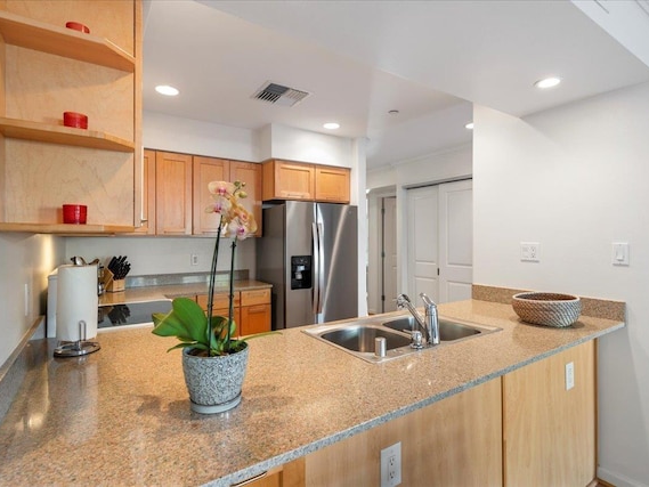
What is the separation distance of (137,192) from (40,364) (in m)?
0.67

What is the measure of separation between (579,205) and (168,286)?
3323 millimetres

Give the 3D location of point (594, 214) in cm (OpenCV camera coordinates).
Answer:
(147, -15, 192)

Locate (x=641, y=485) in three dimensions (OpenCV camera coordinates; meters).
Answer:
(1.58, 1.21, 1.75)

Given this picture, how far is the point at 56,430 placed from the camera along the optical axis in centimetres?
82

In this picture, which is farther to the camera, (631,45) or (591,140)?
(591,140)

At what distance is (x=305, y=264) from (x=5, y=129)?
2644 mm

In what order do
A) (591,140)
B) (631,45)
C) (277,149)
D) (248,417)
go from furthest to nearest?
(277,149)
(591,140)
(631,45)
(248,417)

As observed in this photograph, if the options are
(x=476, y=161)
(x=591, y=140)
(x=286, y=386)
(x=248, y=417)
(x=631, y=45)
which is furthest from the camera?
(x=476, y=161)

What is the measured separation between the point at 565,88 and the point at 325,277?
7.94ft

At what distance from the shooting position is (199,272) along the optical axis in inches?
146

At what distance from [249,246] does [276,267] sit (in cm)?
59

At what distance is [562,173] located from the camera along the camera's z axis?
2044 mm

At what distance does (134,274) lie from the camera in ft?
11.2

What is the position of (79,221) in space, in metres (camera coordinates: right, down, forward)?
(-0.72, -0.06, 1.09)

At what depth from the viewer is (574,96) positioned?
1915 millimetres

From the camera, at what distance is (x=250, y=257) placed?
12.8 ft

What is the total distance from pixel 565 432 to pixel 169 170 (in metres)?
3.36

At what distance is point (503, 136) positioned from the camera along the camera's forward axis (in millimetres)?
2328

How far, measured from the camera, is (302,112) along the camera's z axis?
10.1 feet

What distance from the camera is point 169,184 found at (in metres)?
3.27

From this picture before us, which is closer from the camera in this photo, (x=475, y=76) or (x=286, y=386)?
(x=286, y=386)
